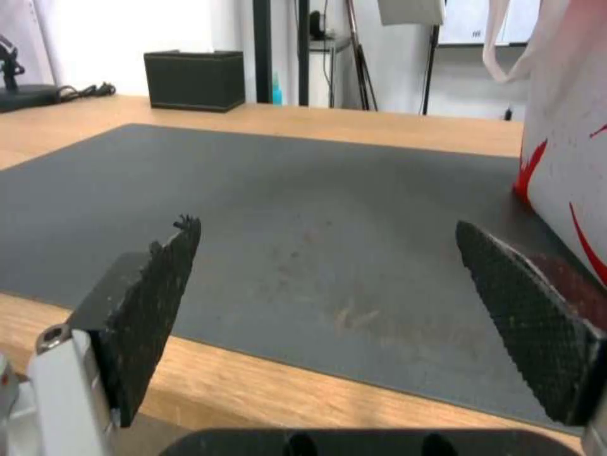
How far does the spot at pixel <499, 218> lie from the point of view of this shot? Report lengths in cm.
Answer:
32.8 cm
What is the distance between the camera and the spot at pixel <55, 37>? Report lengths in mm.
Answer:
868 mm
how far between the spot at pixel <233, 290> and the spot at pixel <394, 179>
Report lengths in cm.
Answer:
25.3 cm
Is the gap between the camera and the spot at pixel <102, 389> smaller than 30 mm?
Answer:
no
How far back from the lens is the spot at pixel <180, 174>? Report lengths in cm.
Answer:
41.8 cm
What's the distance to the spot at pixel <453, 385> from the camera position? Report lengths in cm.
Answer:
18.4 cm
